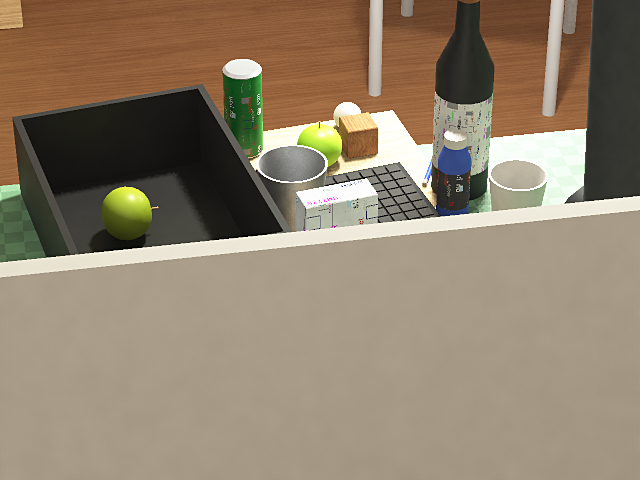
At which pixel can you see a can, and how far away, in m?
(244, 104), 2.478 m

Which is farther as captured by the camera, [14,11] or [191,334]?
[14,11]

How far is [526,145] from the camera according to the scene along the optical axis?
8.411ft

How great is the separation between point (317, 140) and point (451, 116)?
0.20m

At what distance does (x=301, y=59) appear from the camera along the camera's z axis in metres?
4.11

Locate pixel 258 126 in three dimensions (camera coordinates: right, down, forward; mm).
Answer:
(-85, -156, 2510)

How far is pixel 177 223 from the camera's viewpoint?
7.864 feet

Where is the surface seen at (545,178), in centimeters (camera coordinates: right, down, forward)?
(28.7, -7.8, 232.5)

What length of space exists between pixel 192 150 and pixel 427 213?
34.7 centimetres

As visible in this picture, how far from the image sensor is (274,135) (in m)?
2.58

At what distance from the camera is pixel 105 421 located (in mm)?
1510

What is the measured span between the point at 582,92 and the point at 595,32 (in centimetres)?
199.1

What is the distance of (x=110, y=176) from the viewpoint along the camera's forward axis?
2.48 metres

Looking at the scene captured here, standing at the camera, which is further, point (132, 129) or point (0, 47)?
point (0, 47)

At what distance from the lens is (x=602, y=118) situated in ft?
6.76

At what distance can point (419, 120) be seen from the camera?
3.89 metres

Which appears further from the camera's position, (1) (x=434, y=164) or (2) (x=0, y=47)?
(2) (x=0, y=47)

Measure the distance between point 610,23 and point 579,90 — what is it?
2.02m
